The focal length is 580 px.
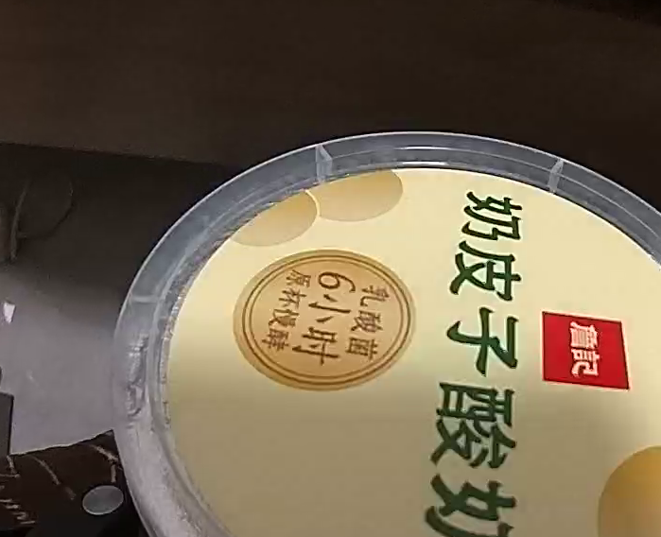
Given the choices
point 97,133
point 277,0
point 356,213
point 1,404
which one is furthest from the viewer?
point 1,404

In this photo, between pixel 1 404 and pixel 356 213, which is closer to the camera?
pixel 356 213

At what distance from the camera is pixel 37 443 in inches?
22.08

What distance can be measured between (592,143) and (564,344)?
21.1 cm

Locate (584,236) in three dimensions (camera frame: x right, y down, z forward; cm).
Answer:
(4.3, -0.5, 9.2)

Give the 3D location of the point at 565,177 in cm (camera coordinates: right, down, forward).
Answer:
(4.3, -1.7, 10.0)

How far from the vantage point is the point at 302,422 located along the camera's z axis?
7.4 cm

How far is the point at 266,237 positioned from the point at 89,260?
0.583 metres

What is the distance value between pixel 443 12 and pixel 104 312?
50.9cm

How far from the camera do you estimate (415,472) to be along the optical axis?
0.070 meters

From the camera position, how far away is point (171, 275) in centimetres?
9.0

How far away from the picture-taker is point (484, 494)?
67 mm

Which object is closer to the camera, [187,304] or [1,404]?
[187,304]

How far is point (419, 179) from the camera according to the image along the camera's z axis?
0.326ft

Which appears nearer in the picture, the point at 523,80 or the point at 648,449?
the point at 648,449

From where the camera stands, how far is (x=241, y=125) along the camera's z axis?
11.89 inches

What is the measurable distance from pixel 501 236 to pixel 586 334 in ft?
0.071

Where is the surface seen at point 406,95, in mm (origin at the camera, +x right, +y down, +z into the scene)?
(32, -77, 250)

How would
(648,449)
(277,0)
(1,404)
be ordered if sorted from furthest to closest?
1. (1,404)
2. (277,0)
3. (648,449)

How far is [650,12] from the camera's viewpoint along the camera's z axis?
0.565 feet

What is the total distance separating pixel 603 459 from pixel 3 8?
0.281 meters

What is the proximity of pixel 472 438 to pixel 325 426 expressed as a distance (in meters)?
0.019

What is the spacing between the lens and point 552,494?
6.7 centimetres
